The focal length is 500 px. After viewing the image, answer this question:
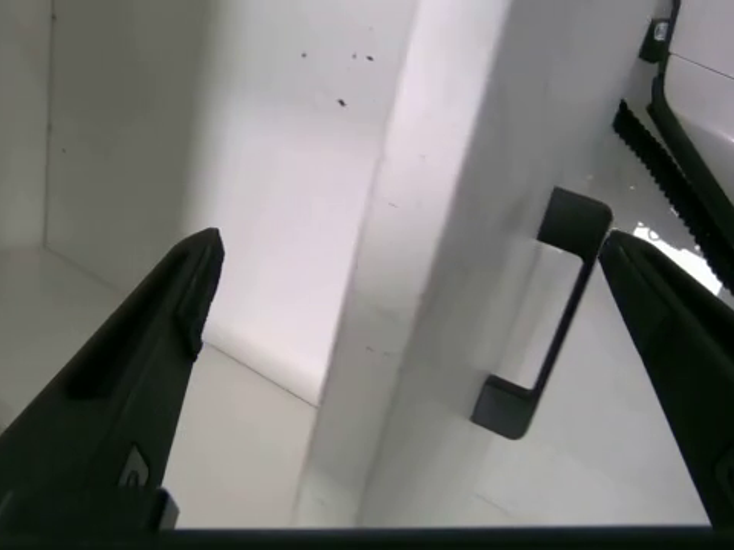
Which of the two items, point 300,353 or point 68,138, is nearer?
point 300,353

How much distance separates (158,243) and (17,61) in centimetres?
17.4

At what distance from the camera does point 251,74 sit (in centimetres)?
32.7

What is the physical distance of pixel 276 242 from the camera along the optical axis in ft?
1.134

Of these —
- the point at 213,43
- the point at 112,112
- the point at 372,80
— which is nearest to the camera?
the point at 372,80

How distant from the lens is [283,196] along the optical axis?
1.101ft

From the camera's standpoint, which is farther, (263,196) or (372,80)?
(263,196)

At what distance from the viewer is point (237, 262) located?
0.363 m

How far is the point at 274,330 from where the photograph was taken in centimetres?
36.2

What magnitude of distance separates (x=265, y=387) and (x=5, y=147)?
0.287 meters

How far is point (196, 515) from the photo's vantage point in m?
0.258

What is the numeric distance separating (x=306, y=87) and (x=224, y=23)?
7.4 centimetres

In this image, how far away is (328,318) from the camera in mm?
342

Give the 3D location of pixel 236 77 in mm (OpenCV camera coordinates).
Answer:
(-86, -130, 332)

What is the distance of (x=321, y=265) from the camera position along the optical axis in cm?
33.5

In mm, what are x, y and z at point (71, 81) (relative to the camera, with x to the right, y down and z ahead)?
(-229, -150, 393)

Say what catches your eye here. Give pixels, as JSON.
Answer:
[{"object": "black handle", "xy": [509, 408]}]

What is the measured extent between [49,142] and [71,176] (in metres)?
0.032
